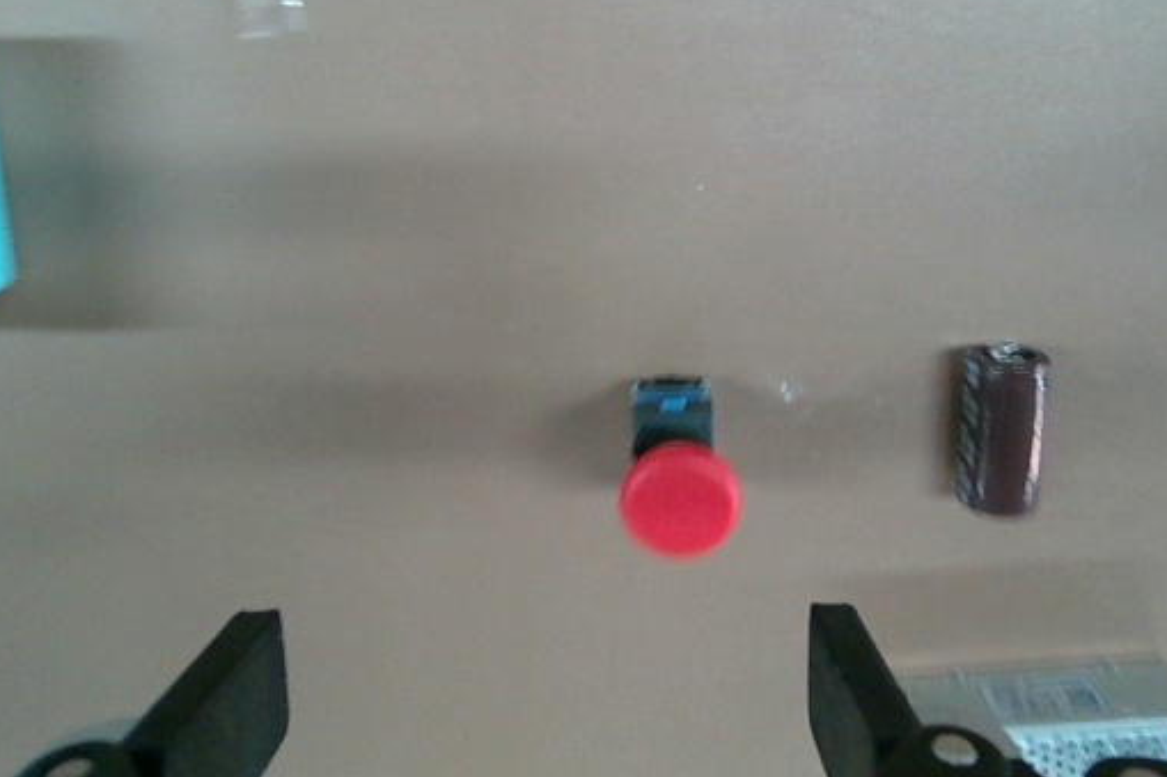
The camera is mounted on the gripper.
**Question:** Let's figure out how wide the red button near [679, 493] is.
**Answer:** I'd estimate 37 mm.

